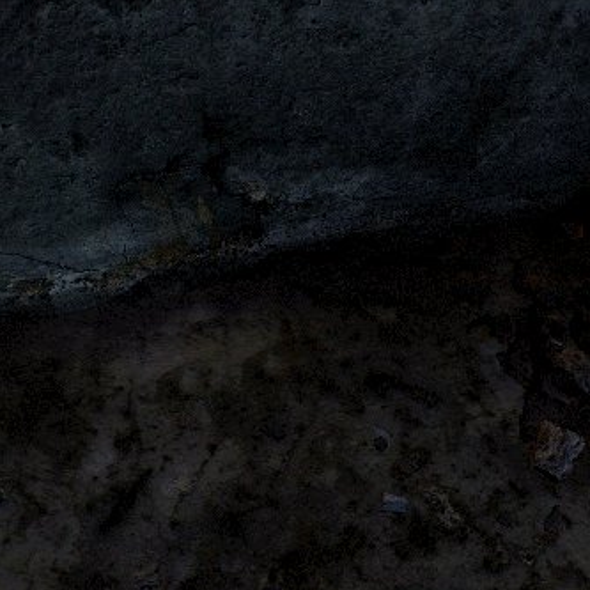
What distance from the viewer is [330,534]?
3282 millimetres

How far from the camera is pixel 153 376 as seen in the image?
3.86 meters

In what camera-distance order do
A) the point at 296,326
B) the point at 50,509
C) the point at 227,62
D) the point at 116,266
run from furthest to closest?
the point at 296,326 > the point at 116,266 > the point at 50,509 > the point at 227,62

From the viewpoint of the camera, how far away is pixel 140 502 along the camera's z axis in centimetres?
338

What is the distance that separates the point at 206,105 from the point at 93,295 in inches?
65.7

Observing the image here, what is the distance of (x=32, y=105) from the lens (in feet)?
9.23

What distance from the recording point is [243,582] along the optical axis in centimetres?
313

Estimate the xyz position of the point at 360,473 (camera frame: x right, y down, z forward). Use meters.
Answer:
(0.42, 1.13, 3.49)

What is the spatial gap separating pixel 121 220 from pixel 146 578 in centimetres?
206

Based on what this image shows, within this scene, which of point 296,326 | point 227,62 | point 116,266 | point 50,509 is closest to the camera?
point 227,62

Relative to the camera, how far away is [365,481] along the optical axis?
11.4ft

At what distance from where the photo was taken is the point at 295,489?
11.3 ft

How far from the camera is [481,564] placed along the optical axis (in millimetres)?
3189

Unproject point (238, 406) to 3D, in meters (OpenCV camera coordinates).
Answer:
(-0.36, 0.75, 3.74)

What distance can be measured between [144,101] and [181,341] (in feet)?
5.50

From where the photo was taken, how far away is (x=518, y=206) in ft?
14.8

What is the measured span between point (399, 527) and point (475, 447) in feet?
2.45

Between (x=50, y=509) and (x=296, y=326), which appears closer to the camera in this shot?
(x=50, y=509)

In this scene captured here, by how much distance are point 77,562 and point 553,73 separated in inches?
158

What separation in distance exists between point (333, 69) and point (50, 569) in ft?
10.2

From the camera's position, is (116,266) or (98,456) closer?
(98,456)

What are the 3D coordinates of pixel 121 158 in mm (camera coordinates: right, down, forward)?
(-921, -723, 3177)

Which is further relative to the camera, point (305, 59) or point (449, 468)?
point (449, 468)
